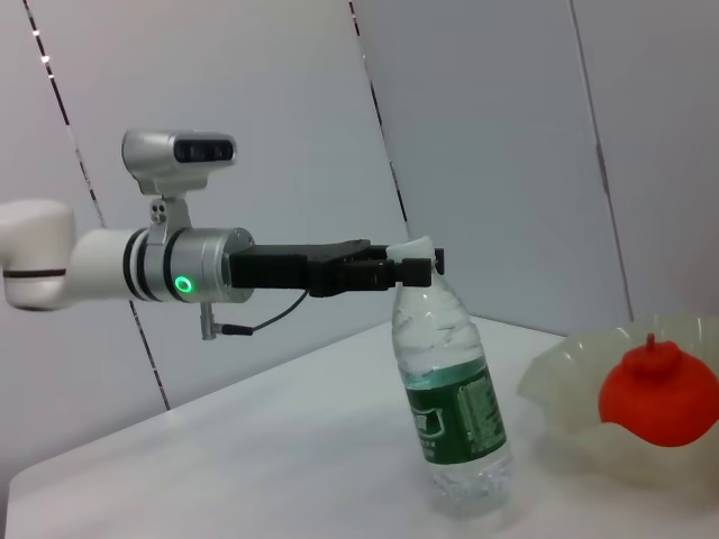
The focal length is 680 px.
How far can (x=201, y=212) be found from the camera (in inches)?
35.46

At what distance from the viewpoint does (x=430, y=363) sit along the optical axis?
1.482 feet

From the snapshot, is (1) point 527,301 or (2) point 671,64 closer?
(2) point 671,64

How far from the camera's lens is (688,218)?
0.58 m

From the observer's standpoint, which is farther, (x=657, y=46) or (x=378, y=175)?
(x=378, y=175)

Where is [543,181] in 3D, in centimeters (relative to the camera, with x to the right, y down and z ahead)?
(18.7, -9.5, 72.4)

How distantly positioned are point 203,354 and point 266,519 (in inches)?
15.70

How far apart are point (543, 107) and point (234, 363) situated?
1.736 ft

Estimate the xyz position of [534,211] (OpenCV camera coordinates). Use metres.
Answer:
(0.185, -0.066, 0.754)

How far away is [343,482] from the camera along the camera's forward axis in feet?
1.93

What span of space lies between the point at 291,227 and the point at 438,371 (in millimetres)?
538

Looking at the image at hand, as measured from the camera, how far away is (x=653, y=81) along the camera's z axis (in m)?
0.57

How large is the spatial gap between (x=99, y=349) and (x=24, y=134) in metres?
0.28

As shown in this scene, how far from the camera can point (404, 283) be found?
17.78 inches

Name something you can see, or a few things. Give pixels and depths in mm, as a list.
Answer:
- bottle (454, 392): 447 mm

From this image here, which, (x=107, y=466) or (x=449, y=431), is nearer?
(x=449, y=431)

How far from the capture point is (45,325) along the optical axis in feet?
2.76

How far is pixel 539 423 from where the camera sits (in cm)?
59.8
